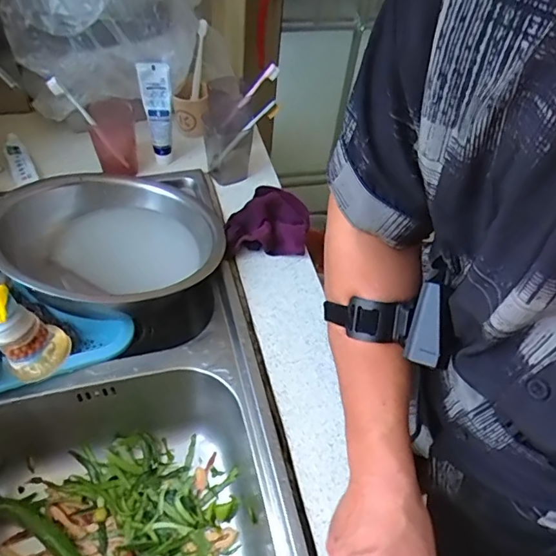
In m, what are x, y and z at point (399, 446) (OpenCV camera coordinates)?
(0.102, 0.141, 0.409)

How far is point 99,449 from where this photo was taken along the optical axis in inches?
26.94

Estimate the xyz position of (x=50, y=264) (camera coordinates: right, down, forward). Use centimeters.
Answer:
(-34.2, -2.1, 73.3)

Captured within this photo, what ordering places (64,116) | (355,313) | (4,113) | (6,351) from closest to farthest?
(6,351) → (355,313) → (64,116) → (4,113)

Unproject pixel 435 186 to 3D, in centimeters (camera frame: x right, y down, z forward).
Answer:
(10.7, -6.2, 33.2)

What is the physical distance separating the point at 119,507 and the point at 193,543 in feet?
0.363

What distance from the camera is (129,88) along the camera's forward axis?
842mm

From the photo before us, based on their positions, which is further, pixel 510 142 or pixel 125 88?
pixel 125 88

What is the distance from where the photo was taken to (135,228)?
32.87 inches

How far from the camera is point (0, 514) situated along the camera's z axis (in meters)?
0.622

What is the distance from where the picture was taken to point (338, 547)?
399 millimetres

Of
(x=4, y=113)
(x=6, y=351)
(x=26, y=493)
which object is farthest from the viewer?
(x=4, y=113)

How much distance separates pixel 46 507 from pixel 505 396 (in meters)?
0.613

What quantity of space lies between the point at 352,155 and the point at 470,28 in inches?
5.65

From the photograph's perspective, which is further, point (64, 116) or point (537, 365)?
point (64, 116)

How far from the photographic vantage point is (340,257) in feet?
1.380

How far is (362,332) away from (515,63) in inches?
9.21

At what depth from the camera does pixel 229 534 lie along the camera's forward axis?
0.646m

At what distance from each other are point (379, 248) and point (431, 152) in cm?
11.5

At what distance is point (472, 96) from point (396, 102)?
5.5cm

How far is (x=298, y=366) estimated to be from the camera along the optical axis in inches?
24.03

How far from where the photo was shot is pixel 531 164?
0.256 m

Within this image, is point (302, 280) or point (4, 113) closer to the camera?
point (302, 280)
